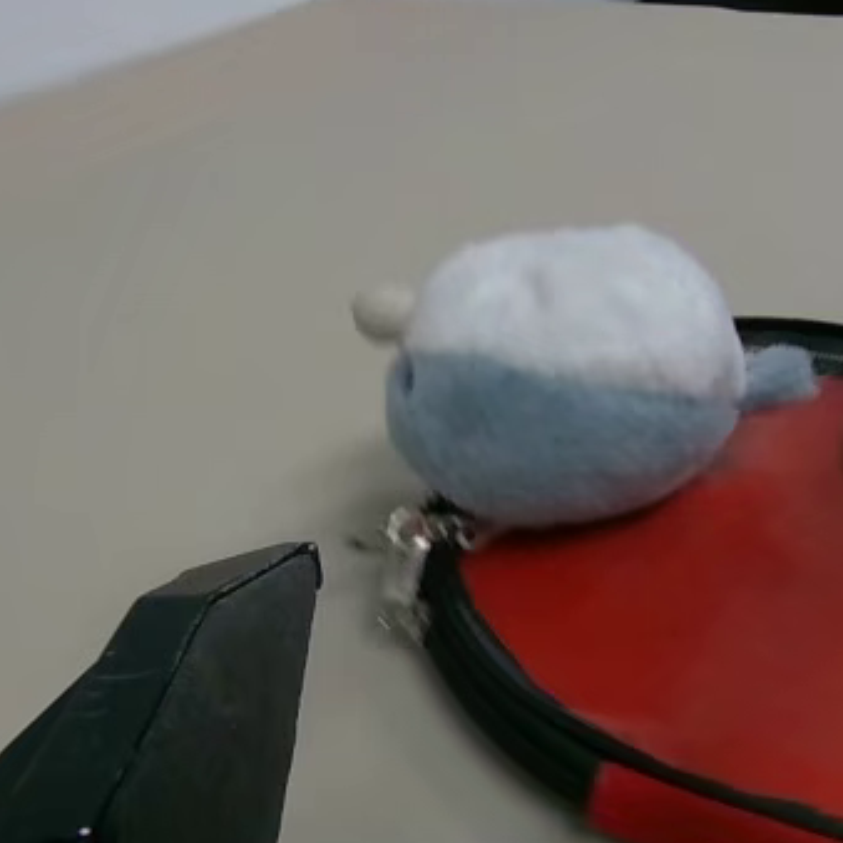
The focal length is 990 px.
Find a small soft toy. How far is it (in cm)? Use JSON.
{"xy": [573, 374], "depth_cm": 19.6}
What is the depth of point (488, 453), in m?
0.20
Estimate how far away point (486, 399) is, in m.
0.20
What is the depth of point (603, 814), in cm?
17.2
